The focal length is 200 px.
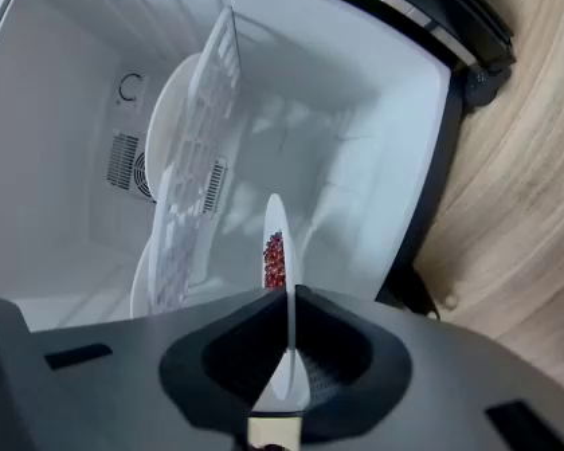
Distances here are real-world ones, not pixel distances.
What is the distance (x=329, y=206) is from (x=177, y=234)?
0.594 ft

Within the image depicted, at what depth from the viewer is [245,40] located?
0.138 m

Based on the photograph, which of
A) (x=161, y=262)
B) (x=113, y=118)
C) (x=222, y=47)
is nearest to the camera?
(x=222, y=47)

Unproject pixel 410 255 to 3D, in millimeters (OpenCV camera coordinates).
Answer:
(99, 26, 143)

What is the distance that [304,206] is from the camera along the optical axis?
0.325 m

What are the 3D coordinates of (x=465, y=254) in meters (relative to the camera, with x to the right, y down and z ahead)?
(0.138, 0.028, 0.123)

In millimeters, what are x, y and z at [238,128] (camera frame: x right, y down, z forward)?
(-69, -146, 283)

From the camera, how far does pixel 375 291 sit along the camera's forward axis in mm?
152

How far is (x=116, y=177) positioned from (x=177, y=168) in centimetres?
24.3

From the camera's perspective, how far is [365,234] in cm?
17.2

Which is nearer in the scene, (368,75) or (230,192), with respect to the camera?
(368,75)

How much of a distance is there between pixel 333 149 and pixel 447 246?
0.194 metres

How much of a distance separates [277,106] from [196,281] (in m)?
0.324

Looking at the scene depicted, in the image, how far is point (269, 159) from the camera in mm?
304

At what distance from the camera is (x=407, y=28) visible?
8.3 centimetres

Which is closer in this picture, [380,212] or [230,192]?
[380,212]

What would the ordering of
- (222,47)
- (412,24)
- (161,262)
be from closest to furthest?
(412,24) < (222,47) < (161,262)

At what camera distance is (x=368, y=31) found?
0.293 ft

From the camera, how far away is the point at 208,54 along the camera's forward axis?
110 millimetres

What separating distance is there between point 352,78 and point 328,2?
0.287ft

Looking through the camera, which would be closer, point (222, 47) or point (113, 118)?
point (222, 47)

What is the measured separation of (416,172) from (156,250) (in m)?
0.214

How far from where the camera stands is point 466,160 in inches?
5.06
